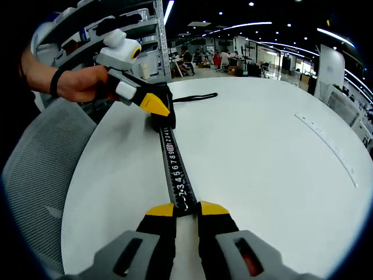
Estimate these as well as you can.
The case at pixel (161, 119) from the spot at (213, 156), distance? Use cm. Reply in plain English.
The actual distance between the case at pixel (161, 119) and the spot at (213, 156) is close to 12.0 cm.
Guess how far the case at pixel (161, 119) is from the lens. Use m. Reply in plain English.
The case at pixel (161, 119) sits 0.229 m from the camera.
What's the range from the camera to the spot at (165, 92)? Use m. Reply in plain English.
The spot at (165, 92) sits 0.230 m from the camera.
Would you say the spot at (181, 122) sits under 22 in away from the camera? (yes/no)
Yes.
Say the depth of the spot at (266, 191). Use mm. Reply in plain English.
Seen from the camera, the spot at (266, 191) lies at a depth of 129 mm.
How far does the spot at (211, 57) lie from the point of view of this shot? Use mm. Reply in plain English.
The depth of the spot at (211, 57) is 4706 mm.
